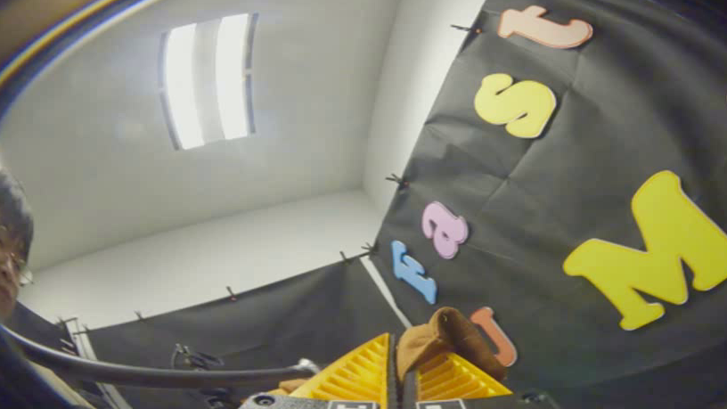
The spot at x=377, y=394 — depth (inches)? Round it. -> 3
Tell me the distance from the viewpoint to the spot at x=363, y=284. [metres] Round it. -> 1.16
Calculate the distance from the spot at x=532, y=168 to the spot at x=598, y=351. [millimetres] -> 548
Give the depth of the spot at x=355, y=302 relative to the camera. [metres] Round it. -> 1.18
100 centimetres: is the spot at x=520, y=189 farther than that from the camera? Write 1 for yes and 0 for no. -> 0
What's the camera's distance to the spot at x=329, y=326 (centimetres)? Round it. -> 126
